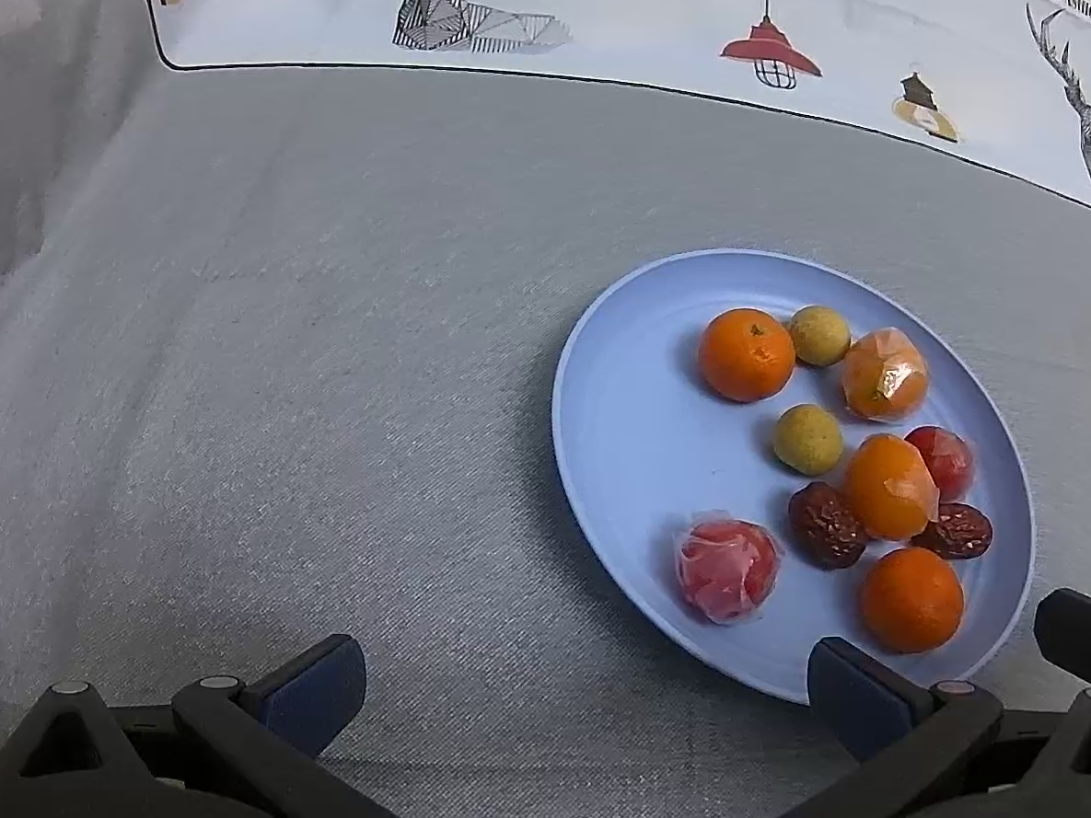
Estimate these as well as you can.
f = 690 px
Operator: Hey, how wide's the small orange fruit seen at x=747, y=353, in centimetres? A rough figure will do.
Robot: 4 centimetres.
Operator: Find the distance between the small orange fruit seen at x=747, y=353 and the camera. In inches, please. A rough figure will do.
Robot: 10 inches.
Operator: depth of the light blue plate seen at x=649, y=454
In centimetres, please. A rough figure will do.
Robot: 25 centimetres.
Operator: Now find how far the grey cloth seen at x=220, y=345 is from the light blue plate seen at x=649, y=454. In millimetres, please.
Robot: 177 millimetres.
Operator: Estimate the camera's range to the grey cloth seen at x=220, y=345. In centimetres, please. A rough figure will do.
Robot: 25 centimetres.
